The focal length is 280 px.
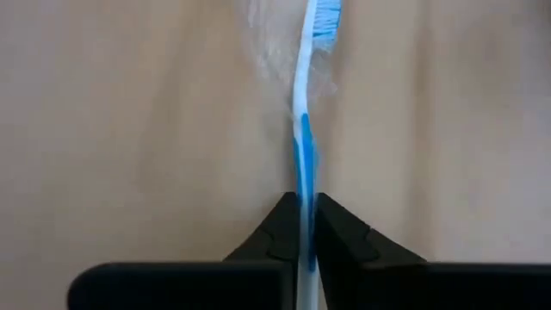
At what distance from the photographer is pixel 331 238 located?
74 mm

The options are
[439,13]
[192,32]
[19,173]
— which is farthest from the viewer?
[439,13]

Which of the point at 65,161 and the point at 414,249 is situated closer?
the point at 65,161

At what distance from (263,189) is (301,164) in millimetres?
16

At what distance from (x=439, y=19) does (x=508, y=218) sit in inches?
3.86

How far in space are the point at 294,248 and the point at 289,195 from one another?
0.037m

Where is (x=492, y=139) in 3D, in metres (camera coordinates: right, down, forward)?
(0.100, -0.008, 0.127)

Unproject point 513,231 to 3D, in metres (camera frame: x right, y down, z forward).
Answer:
(0.103, 0.033, 0.119)

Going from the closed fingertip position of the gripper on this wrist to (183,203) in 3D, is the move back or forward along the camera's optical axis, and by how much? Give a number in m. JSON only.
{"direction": "back", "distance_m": 0.019}

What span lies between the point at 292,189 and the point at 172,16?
0.078 metres

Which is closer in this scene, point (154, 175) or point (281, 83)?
point (154, 175)

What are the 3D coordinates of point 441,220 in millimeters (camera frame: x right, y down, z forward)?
(67, 26, 112)

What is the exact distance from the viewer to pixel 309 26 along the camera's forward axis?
0.117 metres

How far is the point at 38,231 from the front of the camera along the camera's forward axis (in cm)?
8.0

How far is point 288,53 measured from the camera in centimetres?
11.6

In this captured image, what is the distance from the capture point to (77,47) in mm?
92

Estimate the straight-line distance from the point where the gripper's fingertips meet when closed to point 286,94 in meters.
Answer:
0.044

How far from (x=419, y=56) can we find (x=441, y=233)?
79 mm

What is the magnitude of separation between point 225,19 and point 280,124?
47mm

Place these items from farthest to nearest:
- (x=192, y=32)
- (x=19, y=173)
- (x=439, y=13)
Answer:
1. (x=439, y=13)
2. (x=192, y=32)
3. (x=19, y=173)

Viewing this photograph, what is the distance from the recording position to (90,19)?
9.5 cm

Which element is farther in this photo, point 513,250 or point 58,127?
point 513,250

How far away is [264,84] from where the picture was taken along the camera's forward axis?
0.106m

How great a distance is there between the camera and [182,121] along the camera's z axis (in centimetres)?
9.6

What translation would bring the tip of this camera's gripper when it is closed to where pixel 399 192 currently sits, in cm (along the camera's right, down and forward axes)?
(3.8, -0.4, 0.1)

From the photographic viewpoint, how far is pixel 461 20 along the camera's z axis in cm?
13.9

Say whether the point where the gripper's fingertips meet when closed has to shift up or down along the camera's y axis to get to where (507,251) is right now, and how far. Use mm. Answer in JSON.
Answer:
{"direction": "down", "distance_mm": 22}
